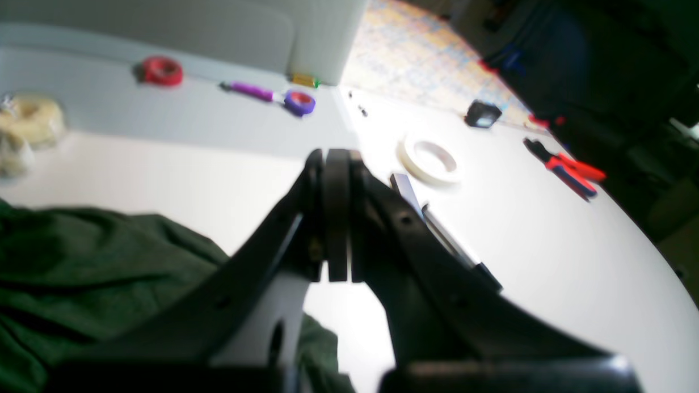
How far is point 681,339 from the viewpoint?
468mm

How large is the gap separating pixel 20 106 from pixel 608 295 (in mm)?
776

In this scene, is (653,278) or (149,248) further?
(653,278)

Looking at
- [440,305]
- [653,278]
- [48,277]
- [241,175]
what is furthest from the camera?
[653,278]

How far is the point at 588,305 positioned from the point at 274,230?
0.531 meters

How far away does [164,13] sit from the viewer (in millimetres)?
441

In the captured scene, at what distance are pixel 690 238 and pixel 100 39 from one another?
2616 mm

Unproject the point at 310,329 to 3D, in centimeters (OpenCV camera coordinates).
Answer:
(-3.5, 11.7, 27.3)

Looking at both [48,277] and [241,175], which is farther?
[241,175]

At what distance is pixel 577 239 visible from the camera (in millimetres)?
548

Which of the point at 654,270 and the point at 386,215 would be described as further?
the point at 654,270

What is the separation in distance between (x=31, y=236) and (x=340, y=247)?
28.5 centimetres

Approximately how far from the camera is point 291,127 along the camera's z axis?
469 mm

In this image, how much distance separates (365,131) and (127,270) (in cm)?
39.0

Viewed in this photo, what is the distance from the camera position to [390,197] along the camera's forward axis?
0.092 metres

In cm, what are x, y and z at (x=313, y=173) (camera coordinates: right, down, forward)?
(-1.2, -0.7, 10.2)

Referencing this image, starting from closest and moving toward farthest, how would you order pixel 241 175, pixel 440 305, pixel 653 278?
pixel 440 305, pixel 241 175, pixel 653 278

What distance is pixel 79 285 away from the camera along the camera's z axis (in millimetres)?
230

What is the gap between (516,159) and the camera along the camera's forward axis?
2.189 feet

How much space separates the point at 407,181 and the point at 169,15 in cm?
42.5

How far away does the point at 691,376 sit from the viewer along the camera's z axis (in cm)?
42.3

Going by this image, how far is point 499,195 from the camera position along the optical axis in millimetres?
548

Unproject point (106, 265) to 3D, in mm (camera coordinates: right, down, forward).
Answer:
(-197, 56, 249)
